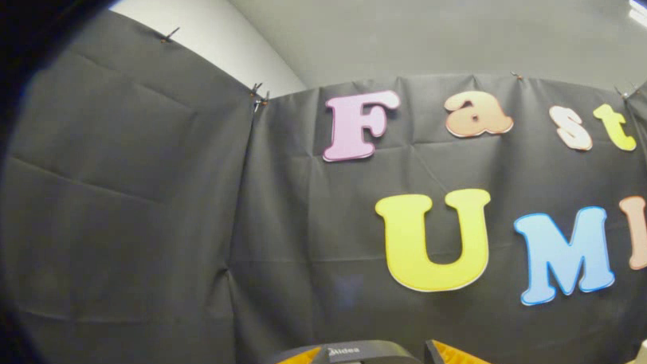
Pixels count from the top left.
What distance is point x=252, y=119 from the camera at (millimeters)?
1193 mm.

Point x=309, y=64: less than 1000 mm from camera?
No.

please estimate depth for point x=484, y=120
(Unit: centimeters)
76.8 cm.

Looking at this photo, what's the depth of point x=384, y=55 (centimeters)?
228.9 cm.

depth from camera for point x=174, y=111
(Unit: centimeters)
81.0 cm.

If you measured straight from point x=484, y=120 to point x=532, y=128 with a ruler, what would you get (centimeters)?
19.3 cm.

